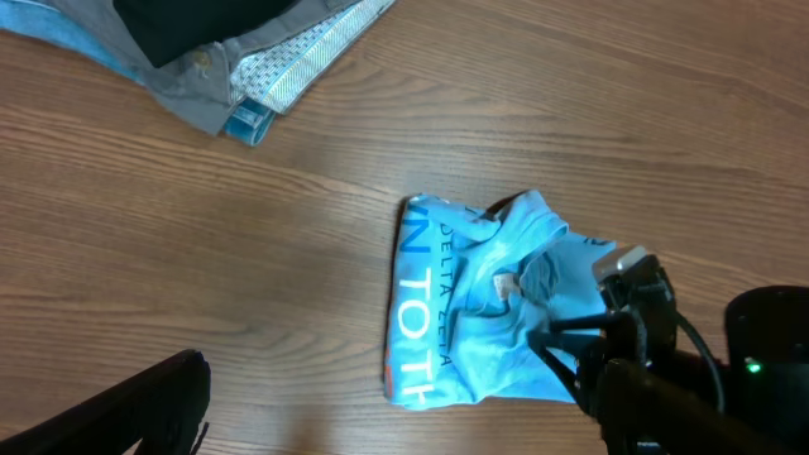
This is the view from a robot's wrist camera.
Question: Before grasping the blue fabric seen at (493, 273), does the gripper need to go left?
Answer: no

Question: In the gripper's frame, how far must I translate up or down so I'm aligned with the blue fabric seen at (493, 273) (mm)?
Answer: The gripper should go 153 mm down.

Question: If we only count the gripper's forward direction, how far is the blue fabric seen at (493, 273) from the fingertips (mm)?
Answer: The blue fabric seen at (493, 273): 285 mm.

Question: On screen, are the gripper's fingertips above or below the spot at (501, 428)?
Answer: The gripper's fingertips appear above the spot at (501, 428) in the frame.

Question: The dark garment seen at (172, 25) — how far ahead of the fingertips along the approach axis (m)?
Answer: 0.240 m more.

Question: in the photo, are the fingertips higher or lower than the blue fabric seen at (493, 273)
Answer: The fingertips are lower in the photo.

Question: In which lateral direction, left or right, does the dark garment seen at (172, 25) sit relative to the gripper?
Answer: The answer is left.

